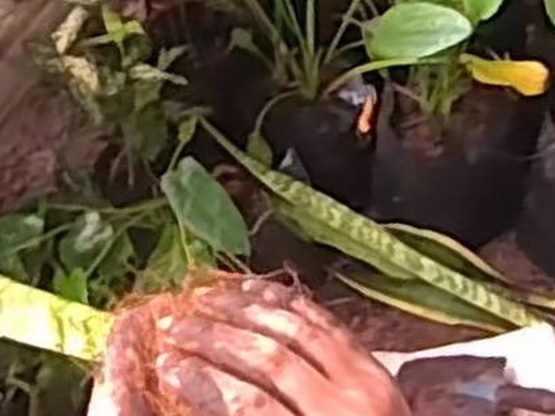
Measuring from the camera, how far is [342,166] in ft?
3.64

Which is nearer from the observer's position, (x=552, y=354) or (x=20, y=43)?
(x=20, y=43)

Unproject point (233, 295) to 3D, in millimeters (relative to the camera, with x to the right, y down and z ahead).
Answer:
(-18, 36, 420)

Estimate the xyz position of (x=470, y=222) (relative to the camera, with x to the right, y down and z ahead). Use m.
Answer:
(0.205, 0.016, 1.086)

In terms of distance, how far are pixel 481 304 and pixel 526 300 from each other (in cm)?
6.2

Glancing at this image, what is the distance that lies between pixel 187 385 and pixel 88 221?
55.2 centimetres

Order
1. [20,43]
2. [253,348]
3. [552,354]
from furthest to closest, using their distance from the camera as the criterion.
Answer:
[552,354] → [20,43] → [253,348]

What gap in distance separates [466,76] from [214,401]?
0.70 meters

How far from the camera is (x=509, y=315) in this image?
1.04m

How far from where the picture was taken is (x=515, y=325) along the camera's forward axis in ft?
3.44

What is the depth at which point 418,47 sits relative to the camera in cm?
95.8

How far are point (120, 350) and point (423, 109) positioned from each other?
0.70m

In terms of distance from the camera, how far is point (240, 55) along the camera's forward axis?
112.6 cm

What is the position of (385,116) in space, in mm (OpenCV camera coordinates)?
(115, -96, 1092)

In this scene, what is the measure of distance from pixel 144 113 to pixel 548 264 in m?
0.45

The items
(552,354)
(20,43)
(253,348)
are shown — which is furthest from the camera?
(552,354)

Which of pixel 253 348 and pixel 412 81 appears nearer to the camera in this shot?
pixel 253 348

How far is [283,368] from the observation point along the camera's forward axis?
39.2 centimetres

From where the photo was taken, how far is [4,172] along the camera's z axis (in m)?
1.29

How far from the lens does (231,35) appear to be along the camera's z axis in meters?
1.13

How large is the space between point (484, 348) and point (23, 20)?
54.1cm

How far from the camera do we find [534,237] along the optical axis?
1.09 metres
